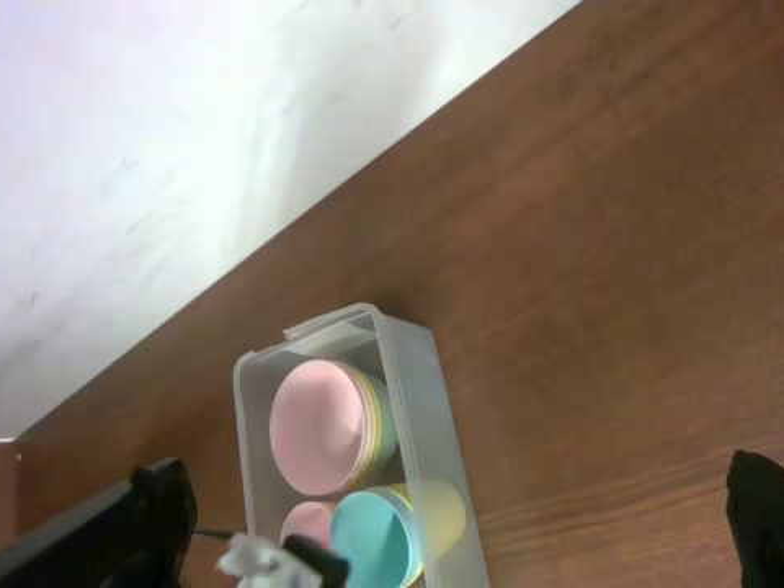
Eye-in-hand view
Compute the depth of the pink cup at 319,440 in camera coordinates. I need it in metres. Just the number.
0.495
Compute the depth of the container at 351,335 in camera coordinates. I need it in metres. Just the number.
0.493
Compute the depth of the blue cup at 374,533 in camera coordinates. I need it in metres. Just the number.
0.397
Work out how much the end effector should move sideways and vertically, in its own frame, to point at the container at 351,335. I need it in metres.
left by 0.092; down by 0.170
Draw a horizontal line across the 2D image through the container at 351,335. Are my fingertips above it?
no
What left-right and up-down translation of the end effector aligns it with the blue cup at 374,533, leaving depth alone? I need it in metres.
left by 0.056; down by 0.259
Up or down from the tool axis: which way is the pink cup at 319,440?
down
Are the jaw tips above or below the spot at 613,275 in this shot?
below
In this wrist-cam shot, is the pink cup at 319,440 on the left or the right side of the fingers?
left
